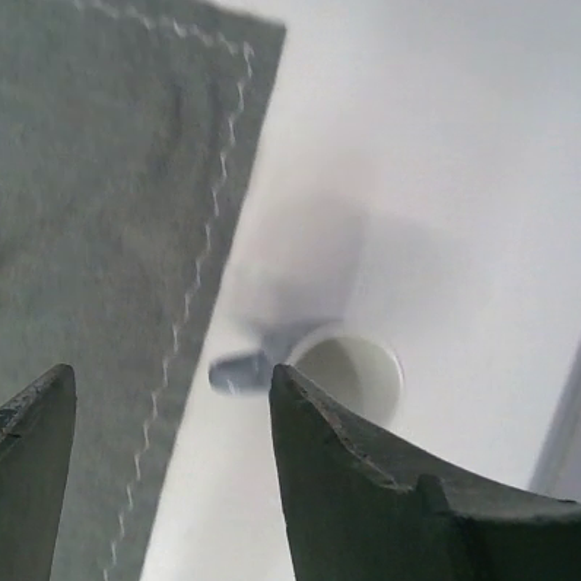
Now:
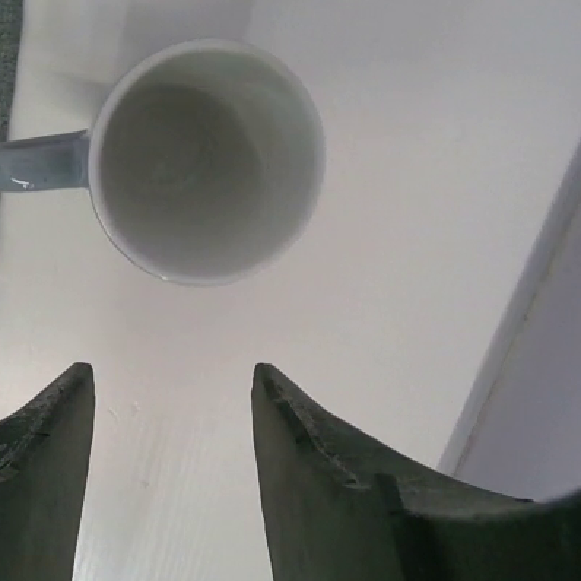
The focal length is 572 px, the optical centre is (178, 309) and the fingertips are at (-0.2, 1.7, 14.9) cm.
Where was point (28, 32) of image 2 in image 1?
[222, 292]
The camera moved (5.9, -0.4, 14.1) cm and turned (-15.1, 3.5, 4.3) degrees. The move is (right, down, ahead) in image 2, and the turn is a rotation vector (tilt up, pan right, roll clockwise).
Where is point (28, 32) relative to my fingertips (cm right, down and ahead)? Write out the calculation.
In image 1: (222, 292)
Lens distortion: small
Corrected for the turn = (222, 292) rotated by (15.1, -3.5, -4.3) degrees = (181, 135)
Disparity in x = 181 - 28 = 153 px
Pixels from centre = 181 - 178 = 3 px
Depth = (focal length × move right - pixels from centre × move ahead) / disparity = (572 × 5.9 - 3 × 14.1) / 153 = (3374.8 - 42.3) / 153 = 3332.5 / 153 = 21.8 cm
Right of the camera = (x - centre x) × depth / focal length = (28 - 178) × 21.8 / 572 = -5.7 cm
Down from the camera = (y - centre y) × depth / focal length = (32 - 309) × 21.8 / 572 = -10.6 cm
From the fingertips = (right, down, depth) - fingertips = (-5.7, -10.6, 21.8) - (-0.2, 1.7, 14.9) = (-5.5, -12.3, 6.9) cm
Is that point where the fingertips would close? no
